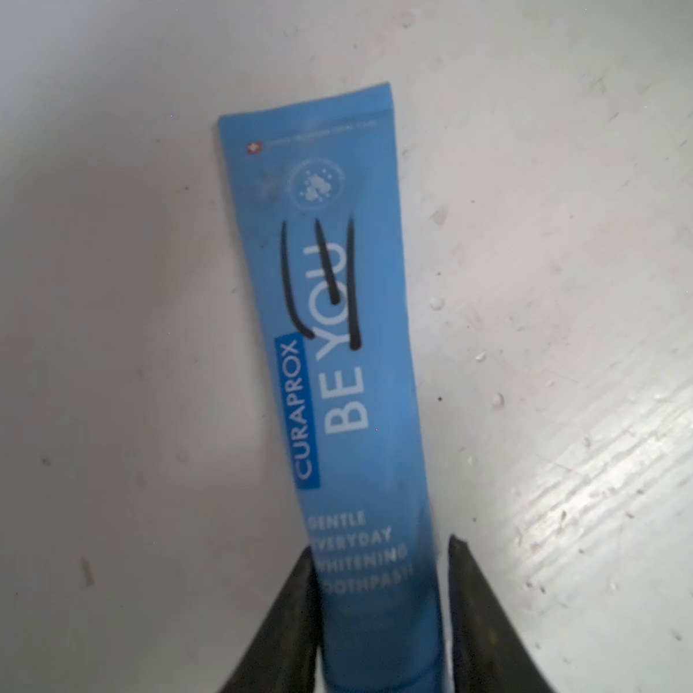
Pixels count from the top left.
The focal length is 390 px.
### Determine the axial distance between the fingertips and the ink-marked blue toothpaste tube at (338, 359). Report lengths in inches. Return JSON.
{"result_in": 0.5}

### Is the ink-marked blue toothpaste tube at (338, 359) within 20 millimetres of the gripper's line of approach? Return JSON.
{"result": false}

